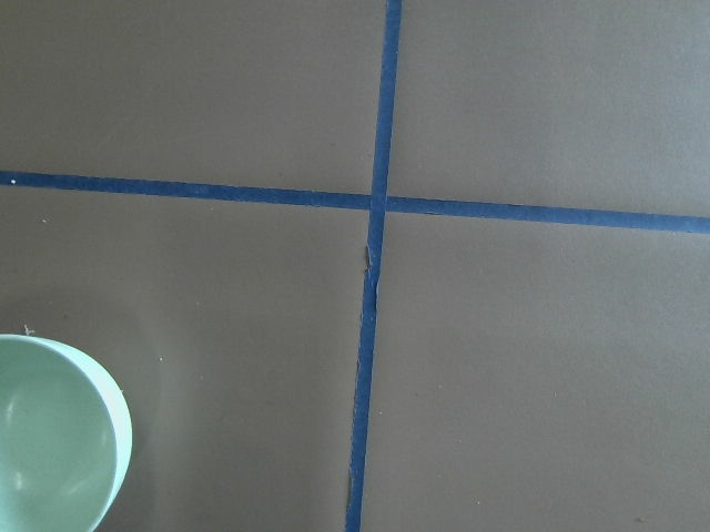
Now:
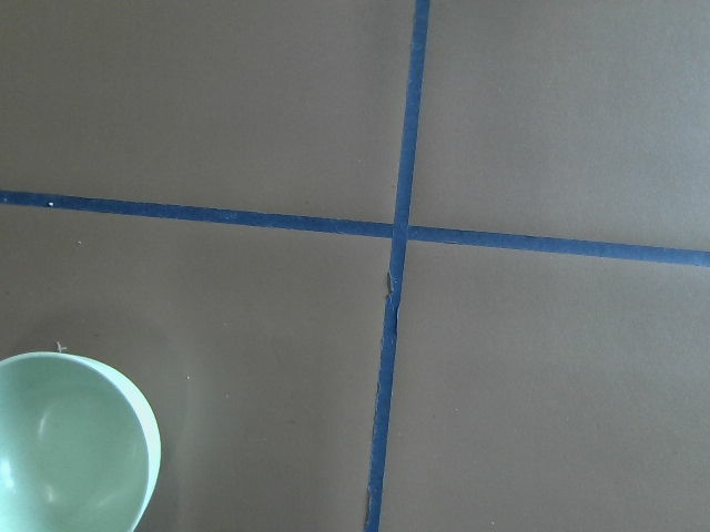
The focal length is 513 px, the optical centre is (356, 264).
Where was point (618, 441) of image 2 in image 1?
[608, 417]
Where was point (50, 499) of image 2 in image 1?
[19, 486]
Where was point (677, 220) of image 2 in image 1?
[668, 184]
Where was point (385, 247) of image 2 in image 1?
[363, 220]
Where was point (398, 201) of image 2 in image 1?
[376, 170]
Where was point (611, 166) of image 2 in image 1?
[599, 129]
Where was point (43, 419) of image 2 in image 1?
[11, 404]
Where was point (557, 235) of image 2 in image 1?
[542, 203]
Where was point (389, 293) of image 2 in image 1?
[368, 267]
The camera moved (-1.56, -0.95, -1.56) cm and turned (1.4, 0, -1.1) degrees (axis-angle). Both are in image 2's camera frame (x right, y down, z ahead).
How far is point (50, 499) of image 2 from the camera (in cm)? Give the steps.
Same point in image 1: (19, 486)
Lens distortion: small
Without the rotation = (19, 486) rotated by (-1.4, 0, 1.1) degrees = (11, 494)
Disparity in x = 11 - 50 = -39 px
Pixels from centre = 11 - 356 = -345 px
Depth = (focal length * move right - pixels from centre * move ahead) / disparity = (513 * (-1.56) - (-345) * (-1.56)) / (-39) = (-800.28 - 538.2) / (-39) = -1338.48 / (-39) = 34.3 cm
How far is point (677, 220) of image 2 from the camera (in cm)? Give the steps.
Same point in image 1: (668, 184)
Lens distortion: small
Without the rotation = (668, 184) rotated by (-1.4, 0, 1.1) degrees = (668, 203)
Disparity in y = 203 - 220 = -17 px
Pixels from centre = 203 - 264 = -61 px
Depth = (focal length * move down - pixels from centre * move ahead) / disparity = (513 * (-0.95) - (-61) * (-1.56)) / (-17) = (-487.35 - 95.16) / (-17) = -582.51 / (-17) = 34.3 cm
